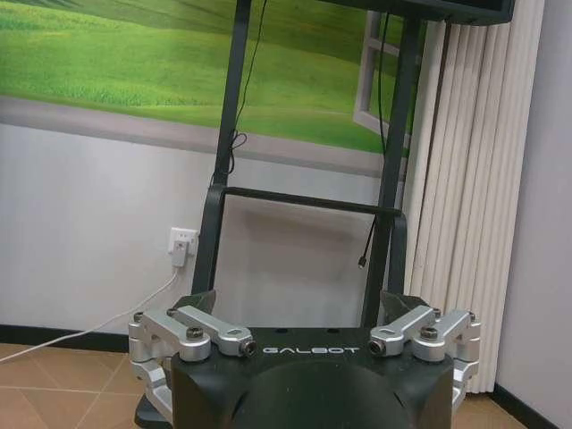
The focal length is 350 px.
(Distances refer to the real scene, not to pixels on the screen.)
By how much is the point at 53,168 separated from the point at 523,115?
4.944ft

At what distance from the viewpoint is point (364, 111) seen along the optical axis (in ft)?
3.925

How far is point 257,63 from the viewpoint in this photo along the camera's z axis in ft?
3.757

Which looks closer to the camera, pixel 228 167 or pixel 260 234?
pixel 228 167

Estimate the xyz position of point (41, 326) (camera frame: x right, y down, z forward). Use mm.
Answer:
(-775, 358, 1123)

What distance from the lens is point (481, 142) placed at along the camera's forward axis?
3.624 ft

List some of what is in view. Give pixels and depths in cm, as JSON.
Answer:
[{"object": "black TV stand", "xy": [308, 201], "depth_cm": 89.0}]

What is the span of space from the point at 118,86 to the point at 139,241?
500mm

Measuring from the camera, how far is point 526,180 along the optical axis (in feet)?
3.744

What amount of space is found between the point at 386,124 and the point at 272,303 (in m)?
0.732

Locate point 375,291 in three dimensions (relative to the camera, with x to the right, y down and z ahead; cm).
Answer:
(29.4, 23.5, 108.6)

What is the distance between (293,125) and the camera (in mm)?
1171

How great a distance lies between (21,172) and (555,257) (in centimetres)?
163.8

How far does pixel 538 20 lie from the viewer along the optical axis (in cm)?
110.7

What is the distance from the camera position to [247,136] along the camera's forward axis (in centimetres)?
115.6

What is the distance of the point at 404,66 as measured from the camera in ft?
3.524
